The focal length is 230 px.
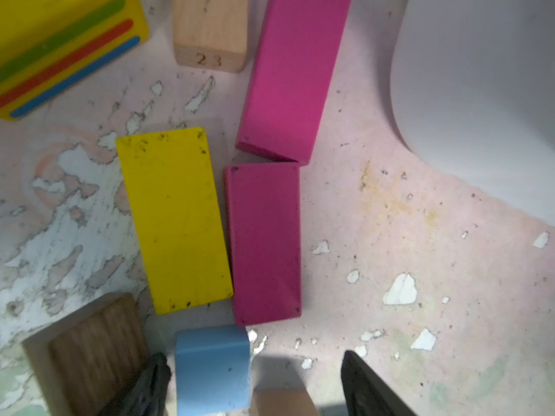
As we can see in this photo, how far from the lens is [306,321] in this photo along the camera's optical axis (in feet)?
0.37

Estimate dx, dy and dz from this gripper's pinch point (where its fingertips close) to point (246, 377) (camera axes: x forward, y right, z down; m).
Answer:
(-0.001, -0.003, 0.009)

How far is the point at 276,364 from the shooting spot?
11.1 centimetres

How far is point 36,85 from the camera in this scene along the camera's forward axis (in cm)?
6.8

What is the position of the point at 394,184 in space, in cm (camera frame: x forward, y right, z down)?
(12.2, 5.6, -1.0)

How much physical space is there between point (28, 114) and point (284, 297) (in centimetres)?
11.4

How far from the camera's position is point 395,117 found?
0.11 metres

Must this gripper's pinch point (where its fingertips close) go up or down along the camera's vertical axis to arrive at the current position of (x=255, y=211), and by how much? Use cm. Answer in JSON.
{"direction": "up", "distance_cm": 5.5}

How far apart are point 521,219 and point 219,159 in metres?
0.18

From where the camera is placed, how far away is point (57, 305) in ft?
0.27

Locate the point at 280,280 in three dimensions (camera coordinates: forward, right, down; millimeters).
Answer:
(95, 1, 29)

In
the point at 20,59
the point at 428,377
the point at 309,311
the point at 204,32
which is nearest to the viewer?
the point at 20,59

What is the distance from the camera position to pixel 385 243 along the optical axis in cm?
12.4

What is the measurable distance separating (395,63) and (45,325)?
0.17 metres

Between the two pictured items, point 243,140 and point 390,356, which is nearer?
point 243,140

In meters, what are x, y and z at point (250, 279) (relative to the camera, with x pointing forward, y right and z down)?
(0.091, -0.011, 0.027)

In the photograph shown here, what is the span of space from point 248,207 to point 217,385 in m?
0.07

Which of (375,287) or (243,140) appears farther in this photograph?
(375,287)

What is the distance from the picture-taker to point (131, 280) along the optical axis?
8.9cm

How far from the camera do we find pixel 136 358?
0.266 ft

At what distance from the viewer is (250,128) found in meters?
0.09

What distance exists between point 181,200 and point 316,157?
0.06 m

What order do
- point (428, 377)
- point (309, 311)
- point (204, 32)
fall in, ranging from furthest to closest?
1. point (428, 377)
2. point (309, 311)
3. point (204, 32)

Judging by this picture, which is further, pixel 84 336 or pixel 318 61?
pixel 318 61

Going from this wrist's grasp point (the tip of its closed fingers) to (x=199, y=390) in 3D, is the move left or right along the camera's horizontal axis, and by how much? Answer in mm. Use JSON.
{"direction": "left", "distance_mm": 21}

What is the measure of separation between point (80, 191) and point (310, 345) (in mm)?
120

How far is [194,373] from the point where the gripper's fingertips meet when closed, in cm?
2.4
